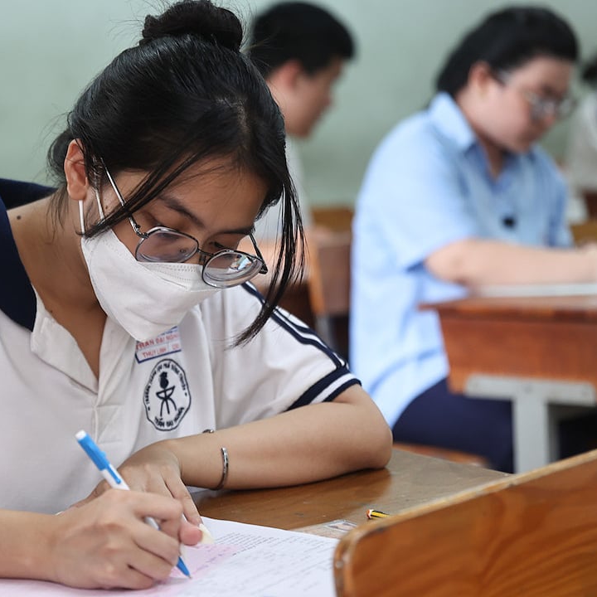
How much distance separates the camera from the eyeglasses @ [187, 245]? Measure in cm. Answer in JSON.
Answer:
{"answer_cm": 127.5}
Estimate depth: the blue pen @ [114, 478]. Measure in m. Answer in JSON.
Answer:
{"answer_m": 1.179}
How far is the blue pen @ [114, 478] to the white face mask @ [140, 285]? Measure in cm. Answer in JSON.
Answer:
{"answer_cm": 19.5}
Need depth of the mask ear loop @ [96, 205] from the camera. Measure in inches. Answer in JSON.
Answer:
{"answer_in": 51.2}
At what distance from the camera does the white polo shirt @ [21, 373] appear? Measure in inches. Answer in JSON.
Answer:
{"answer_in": 53.0}
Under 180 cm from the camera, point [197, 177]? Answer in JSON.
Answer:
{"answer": true}
